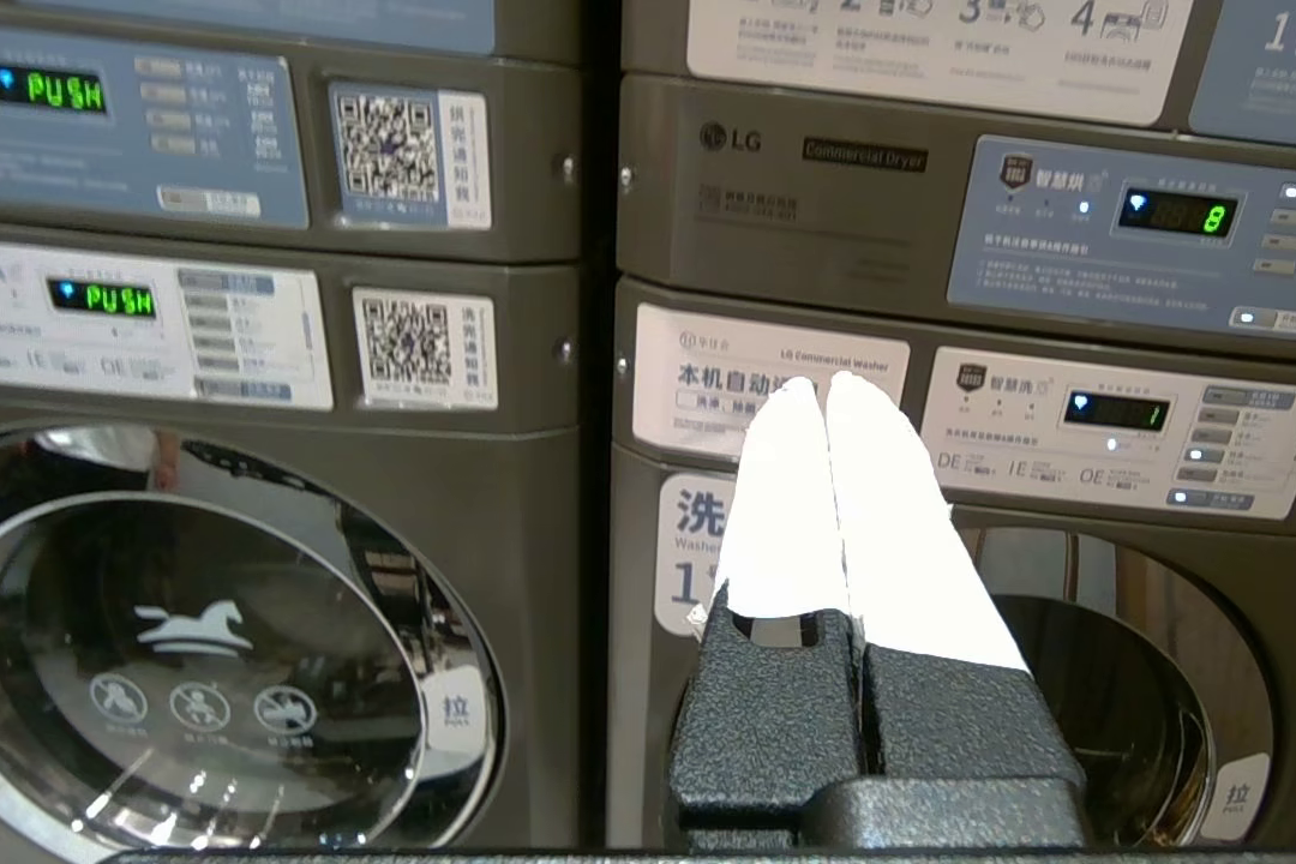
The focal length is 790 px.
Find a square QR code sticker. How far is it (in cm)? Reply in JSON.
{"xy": [423, 331], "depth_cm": 56.5}
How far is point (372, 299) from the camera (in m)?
0.553
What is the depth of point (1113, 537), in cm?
58.6
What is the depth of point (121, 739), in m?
0.728
